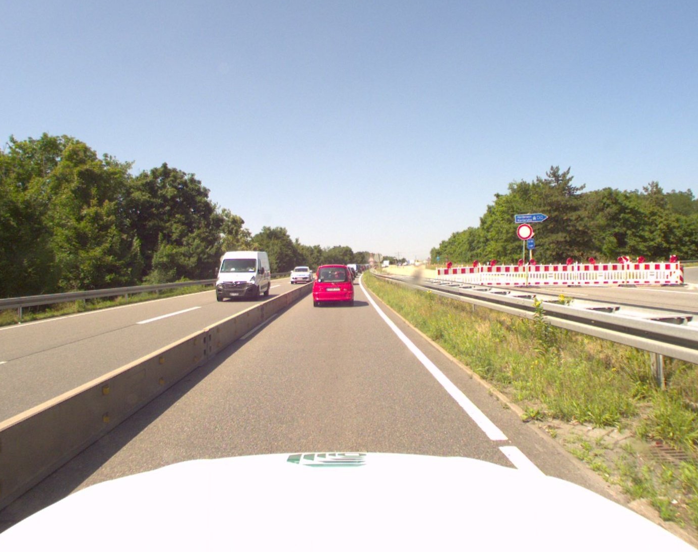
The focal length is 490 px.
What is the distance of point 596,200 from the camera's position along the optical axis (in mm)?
55598

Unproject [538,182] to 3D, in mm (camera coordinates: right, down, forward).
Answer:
(22911, -11260, 61069)

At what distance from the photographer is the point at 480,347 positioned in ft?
26.0

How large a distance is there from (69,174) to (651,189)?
81872 millimetres

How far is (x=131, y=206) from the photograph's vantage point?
46.4m

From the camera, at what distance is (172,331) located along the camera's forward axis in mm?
12131

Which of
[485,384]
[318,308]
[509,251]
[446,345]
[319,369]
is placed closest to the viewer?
[485,384]

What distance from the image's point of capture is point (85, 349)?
929cm

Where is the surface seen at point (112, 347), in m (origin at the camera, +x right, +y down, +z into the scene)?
(-4.80, 1.43, 9.62)

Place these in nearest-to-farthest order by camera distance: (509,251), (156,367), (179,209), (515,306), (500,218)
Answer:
(156,367), (515,306), (179,209), (509,251), (500,218)

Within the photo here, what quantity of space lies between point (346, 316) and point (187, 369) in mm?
8599

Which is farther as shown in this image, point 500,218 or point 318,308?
point 500,218

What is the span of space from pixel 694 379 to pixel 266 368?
531 cm

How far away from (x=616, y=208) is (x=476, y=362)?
63.1m

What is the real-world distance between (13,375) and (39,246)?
1911cm

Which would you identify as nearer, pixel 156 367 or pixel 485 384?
pixel 156 367

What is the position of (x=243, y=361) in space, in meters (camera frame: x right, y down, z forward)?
(-1.75, 1.37, 7.88)

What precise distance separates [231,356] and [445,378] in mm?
3827

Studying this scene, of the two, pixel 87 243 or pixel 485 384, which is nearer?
pixel 485 384

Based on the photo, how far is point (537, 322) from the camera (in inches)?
314

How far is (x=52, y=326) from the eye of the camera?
44.4 feet

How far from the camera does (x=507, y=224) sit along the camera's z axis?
6270 cm

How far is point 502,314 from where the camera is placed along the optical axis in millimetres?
10204
